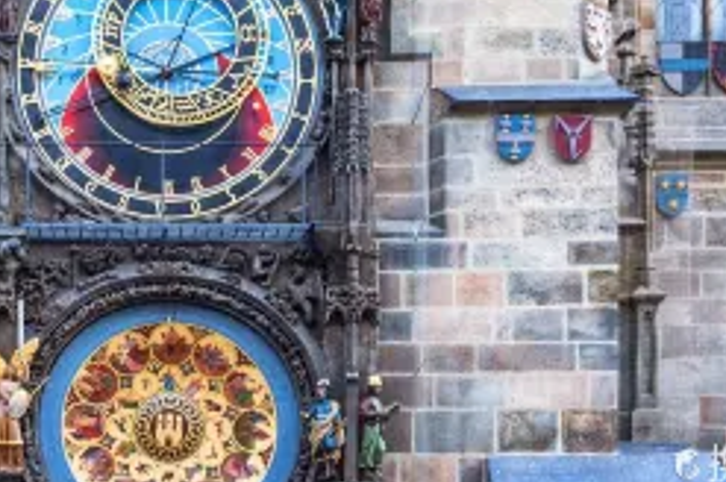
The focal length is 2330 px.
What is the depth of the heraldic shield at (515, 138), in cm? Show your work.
Edges: (515, 113), (515, 163)
Actual span ≈ 32.8 cm
Span in the image = 163 - 113 = 50 px
Depth = focal length · actual span / span in the image = 2330 · 32.8 / 50 = 1528.5 cm
